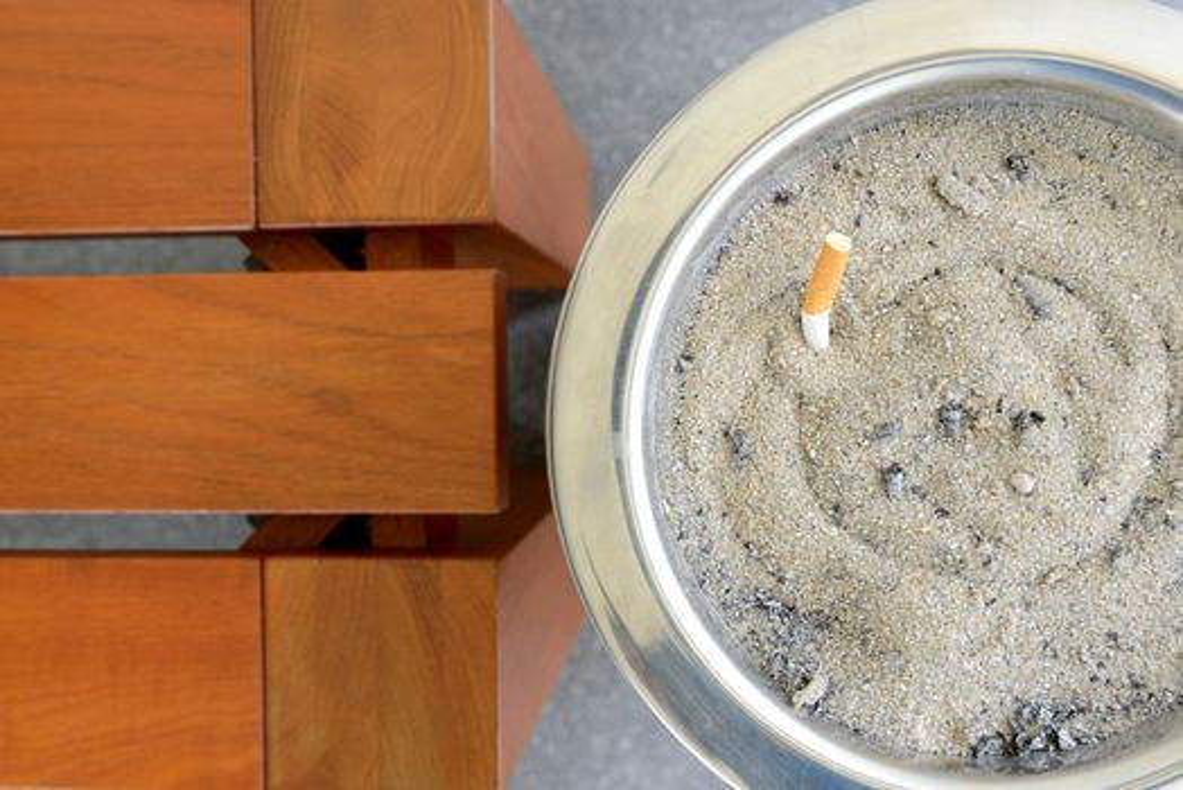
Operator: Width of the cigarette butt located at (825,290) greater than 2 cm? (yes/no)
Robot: no
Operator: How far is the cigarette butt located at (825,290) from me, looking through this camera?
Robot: 47.5 cm
